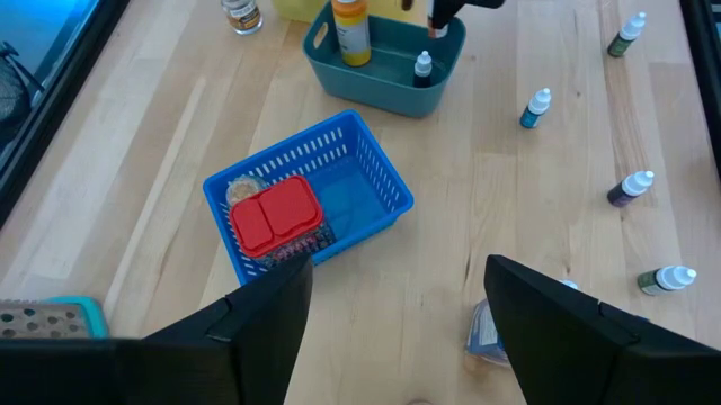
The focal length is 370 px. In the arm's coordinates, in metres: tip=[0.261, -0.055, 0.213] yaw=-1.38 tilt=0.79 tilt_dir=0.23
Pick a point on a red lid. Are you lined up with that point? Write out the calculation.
Red lid: pixel (278, 214)
Spot straight below the gripper: (387, 340)
Error right in the image ≈ -0.080 m
Error up in the image ≈ 0.081 m
Image right, in the arm's axes = (cos(yaw), sin(yaw)) = (cos(-1.38), sin(-1.38)) = (0.190, -0.982)
Image up, in the arm's axes = (-sin(yaw), cos(yaw)) = (0.982, 0.190)
Move = error right * image right + error up * image up = -0.080 * (0.190, -0.982) + 0.081 * (0.982, 0.190) = (0.064, 0.094) m
Goal = tip + move = (0.261, -0.055) + (0.064, 0.094) = (0.325, 0.039) m
Distance to move = sqrt(0.064^2 + 0.094^2) = 0.114 m
Lined up (within 0.02 m)? 0.114 >= 0.02, so no
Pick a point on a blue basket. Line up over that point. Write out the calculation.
Blue basket: pixel (334, 153)
Spot straight below the gripper: (387, 340)
Error right in the image ≈ -0.050 m
Error up in the image ≈ 0.175 m
Image right, in the arm's axes = (cos(yaw), sin(yaw)) = (cos(-1.38), sin(-1.38)) = (0.190, -0.982)
Image up, in the arm's axes = (-sin(yaw), cos(yaw)) = (0.982, 0.190)
Move = error right * image right + error up * image up = -0.050 * (0.190, -0.982) + 0.175 * (0.982, 0.190) = (0.162, 0.082) m
Goal = tip + move = (0.261, -0.055) + (0.162, 0.082) = (0.423, 0.027) m
Distance to move = sqrt(0.162^2 + 0.082^2) = 0.182 m
Already lined up (within 0.02 m)? 0.182 >= 0.02, so no
